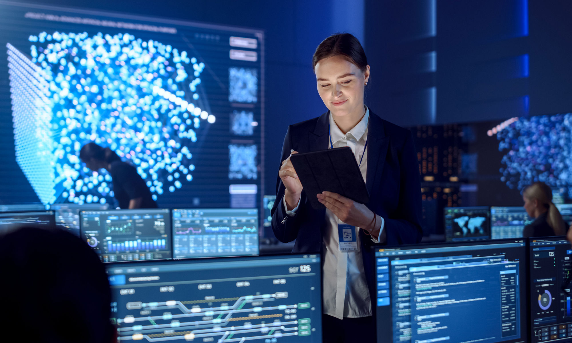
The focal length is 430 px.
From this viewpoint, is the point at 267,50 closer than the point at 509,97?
No

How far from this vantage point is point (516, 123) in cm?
424

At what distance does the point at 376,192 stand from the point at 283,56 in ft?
13.3

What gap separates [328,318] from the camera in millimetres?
1218

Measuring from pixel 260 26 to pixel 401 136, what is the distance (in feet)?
13.3

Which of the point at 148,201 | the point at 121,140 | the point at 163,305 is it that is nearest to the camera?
the point at 163,305

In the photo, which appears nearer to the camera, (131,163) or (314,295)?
(314,295)

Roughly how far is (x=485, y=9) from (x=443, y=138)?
1348 mm

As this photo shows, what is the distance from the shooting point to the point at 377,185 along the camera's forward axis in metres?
1.30

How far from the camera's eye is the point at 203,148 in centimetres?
474

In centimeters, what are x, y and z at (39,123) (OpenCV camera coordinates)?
(-238, -46, 417)

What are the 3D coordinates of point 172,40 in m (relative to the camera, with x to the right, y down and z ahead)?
(-1.23, -1.42, 4.67)

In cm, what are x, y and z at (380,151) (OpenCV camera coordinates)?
(29, -6, 132)

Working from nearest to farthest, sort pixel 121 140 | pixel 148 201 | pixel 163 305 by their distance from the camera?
pixel 163 305, pixel 148 201, pixel 121 140

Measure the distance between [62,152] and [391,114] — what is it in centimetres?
365

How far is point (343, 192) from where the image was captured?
1169mm

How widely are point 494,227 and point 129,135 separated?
357cm

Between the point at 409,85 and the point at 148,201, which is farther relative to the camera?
the point at 409,85

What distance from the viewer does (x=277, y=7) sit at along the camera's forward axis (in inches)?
200

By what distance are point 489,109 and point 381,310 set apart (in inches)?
146

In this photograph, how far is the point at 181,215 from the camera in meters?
2.83

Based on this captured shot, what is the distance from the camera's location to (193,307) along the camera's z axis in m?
1.00

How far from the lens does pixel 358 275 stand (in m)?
1.23
